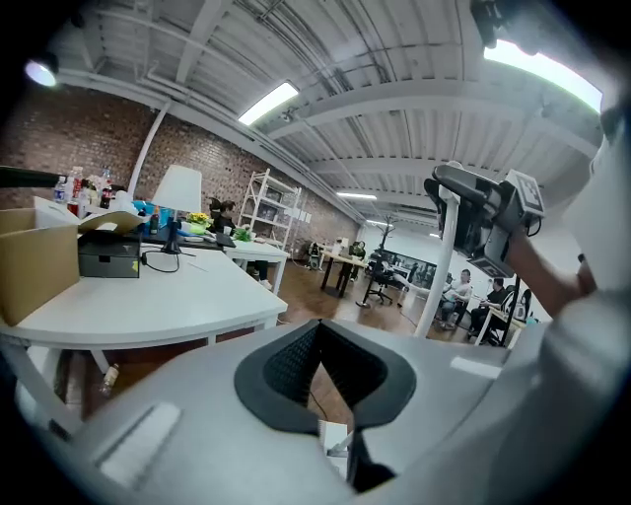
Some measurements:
In camera coordinates, point 227,336 has a depth of 1.0 m.
Between point 273,207 and point 413,214, the nearer to the camera turns out to be point 273,207.
The estimated depth of point 408,273 from the camera is 4.6 m.
The distance from the camera to point 354,136 is 2.4 m.
